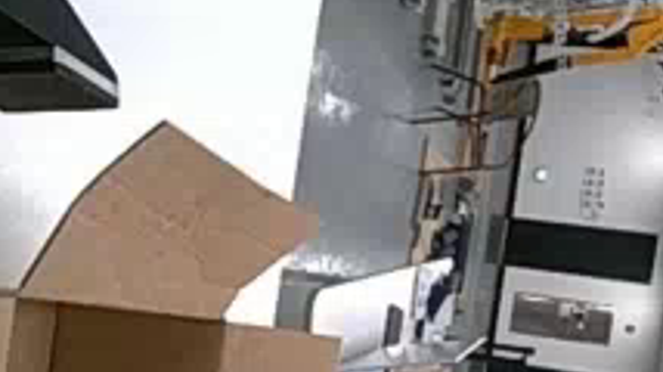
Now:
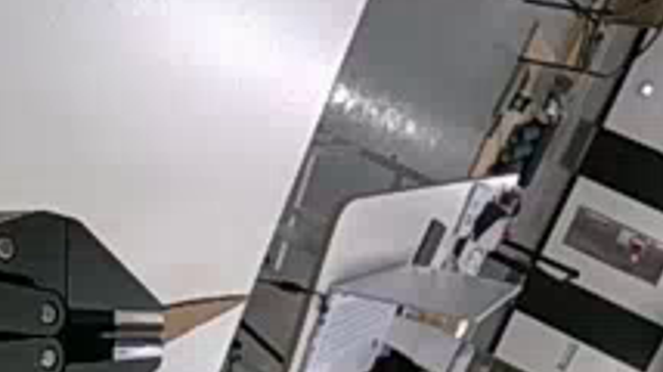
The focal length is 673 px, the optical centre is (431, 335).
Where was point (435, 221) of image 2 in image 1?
[392, 306]
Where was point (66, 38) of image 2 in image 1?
[125, 138]
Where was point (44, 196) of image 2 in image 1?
hidden
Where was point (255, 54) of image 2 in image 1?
[240, 144]
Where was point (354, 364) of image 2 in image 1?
out of view
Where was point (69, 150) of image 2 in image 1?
hidden
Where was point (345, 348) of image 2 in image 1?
out of view
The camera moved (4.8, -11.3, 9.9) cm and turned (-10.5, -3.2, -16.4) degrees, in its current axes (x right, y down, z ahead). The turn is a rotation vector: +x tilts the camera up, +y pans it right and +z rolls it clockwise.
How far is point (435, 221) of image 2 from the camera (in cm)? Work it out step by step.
Same point in image 1: (392, 306)
Lens distortion: small
With the camera's turn undone = (392, 306) rotated by (10.5, 3.2, 16.4) degrees = (457, 177)
Shift in y = 177 - 221 = -44 px
Pixels from centre = 177 - 335 = -158 px
Depth = (focal length · move down - pixels from centre · move ahead) / shift = (673 · (-11.3) - (-158) · 9.9) / (-44) = (-7604.9 - (-1564.2)) / (-44) = -6040.7 / (-44) = 137.3 cm
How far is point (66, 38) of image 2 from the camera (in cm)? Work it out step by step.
Same point in image 1: (125, 138)
Lens distortion: small
With the camera's turn undone = (125, 138) rotated by (10.5, 3.2, 16.4) degrees = (235, -79)
Shift in x = 235 - 66 = 169 px
Pixels from centre = 235 - 431 = -196 px
Depth = (focal length · move right - pixels from centre · move ahead) / shift = (673 · 4.8 - (-196) · 9.9) / 169 = (3230.4 - (-1940.4)) / 169 = 5170.8 / 169 = 30.6 cm
